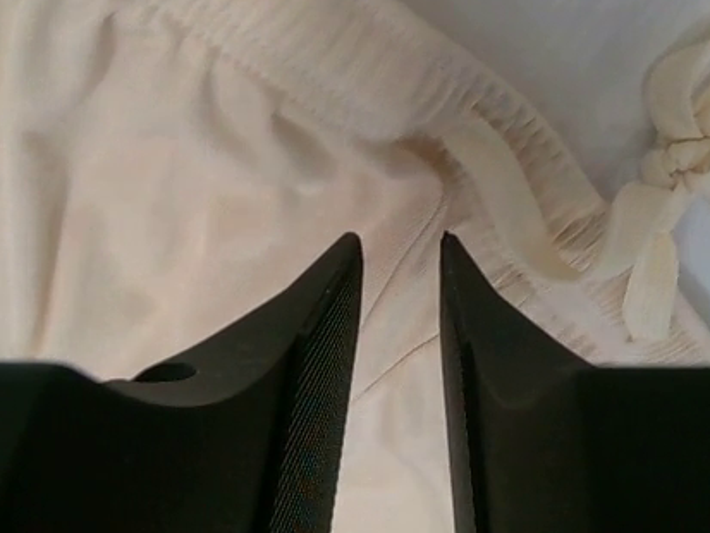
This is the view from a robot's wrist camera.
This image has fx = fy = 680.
Question: Moving the thin fabric seen at (148,93) which way, left or right, would make it less off-centre in the picture?
Answer: right

Question: Should a person facing the camera turn right to look at the thin fabric seen at (148,93)?
Answer: yes

